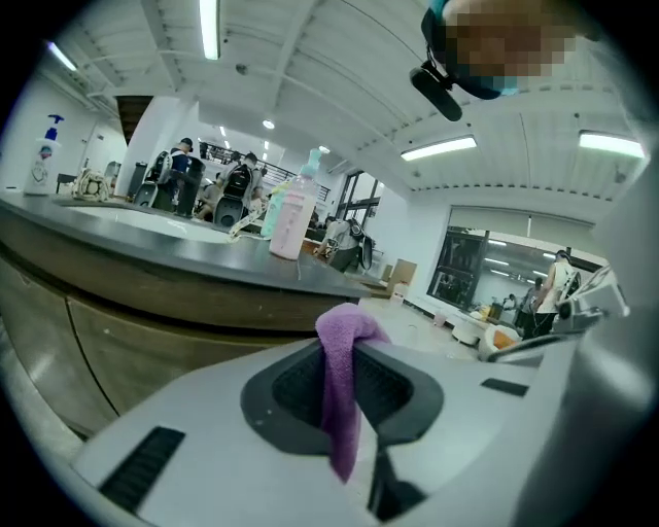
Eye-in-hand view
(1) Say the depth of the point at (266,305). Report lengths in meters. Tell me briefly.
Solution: Roughly 0.15 m.
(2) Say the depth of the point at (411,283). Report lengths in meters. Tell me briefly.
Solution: Roughly 3.41 m.
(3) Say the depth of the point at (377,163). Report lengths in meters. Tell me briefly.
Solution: Roughly 3.02 m.
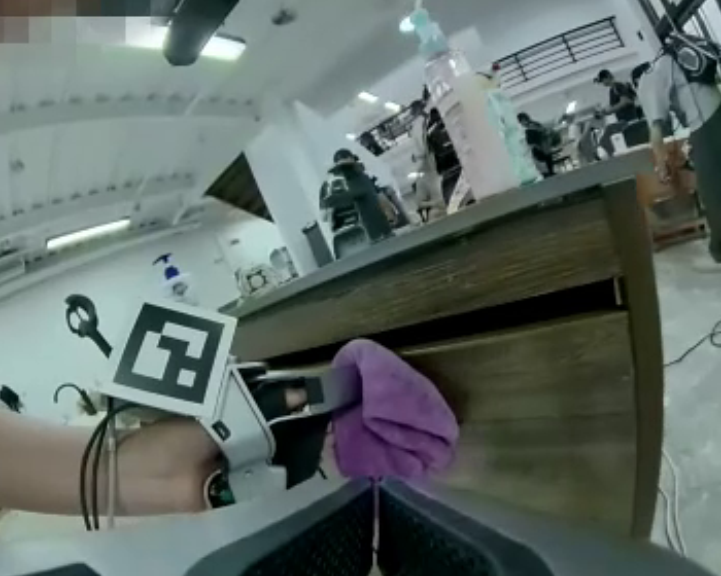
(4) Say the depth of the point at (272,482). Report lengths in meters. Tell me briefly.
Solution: Roughly 0.17 m.
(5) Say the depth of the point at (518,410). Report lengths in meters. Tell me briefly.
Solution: Roughly 0.21 m.
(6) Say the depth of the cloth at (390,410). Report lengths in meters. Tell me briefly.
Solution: Roughly 0.21 m.
